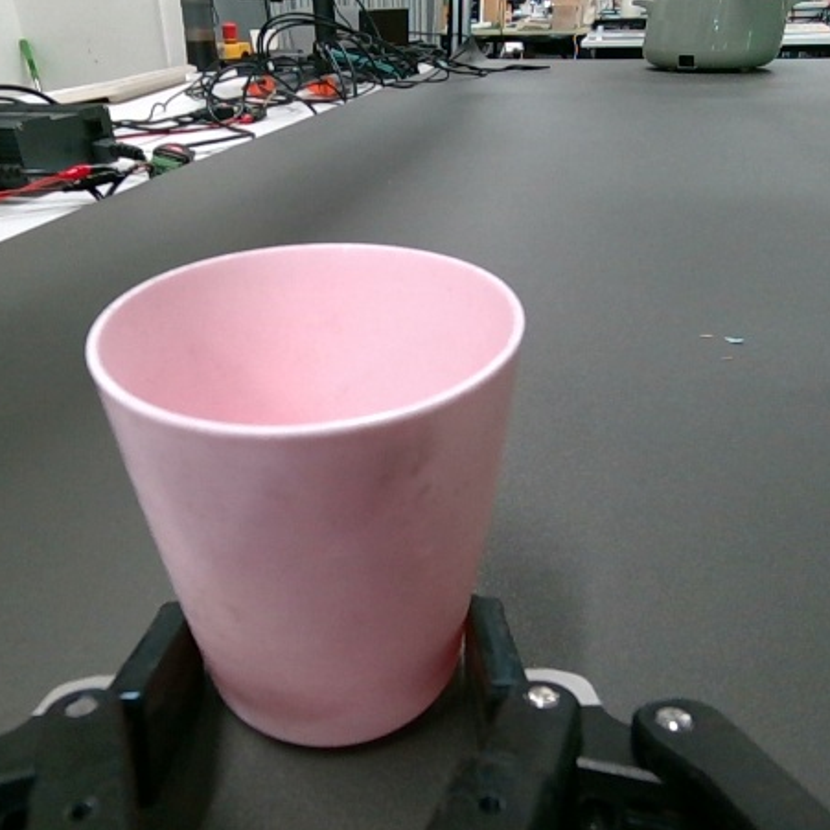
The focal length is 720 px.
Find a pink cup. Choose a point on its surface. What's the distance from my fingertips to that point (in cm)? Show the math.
Where the fingertips would meet: pixel (334, 667), depth ≈ 16.4 cm
Pink cup: pixel (306, 398), depth ≈ 15.8 cm
Forward = object depth - fingertip depth = 15.8 - 16.4 = -0.6 cm
Right of the fingertips ≈ -0.6 cm
Down from the fingertips ≈ -6.2 cm
Total distance = √(forward² + right² + down²) = √((-0.6)² + (-0.6)² + (-6.2)²) = 6.3 cm
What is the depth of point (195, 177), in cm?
62.3
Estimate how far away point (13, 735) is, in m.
0.114
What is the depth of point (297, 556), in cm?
10.1
